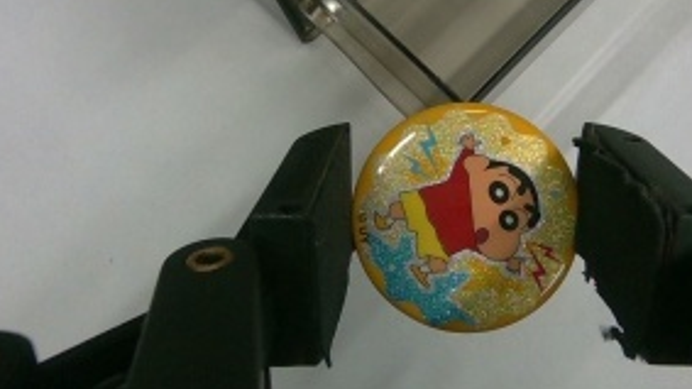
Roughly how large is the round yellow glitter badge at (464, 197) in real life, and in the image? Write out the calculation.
Real size ~ 3.8 cm
Opposite edges: (464, 103), (464, 331)
Size in pixels = 331 - 103 = 228 px
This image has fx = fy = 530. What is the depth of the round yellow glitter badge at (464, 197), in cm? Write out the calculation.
Depth = focal length * real size / size in pixels = 530 * 3.8 / 228 = 8.8 cm
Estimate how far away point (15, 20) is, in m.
0.212
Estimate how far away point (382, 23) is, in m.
0.204
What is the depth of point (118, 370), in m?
0.065
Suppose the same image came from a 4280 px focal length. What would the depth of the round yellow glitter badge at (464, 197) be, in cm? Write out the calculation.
Depth = focal length * real size / size in pixels = 4280 * 3.8 / 228 = 71.3 cm
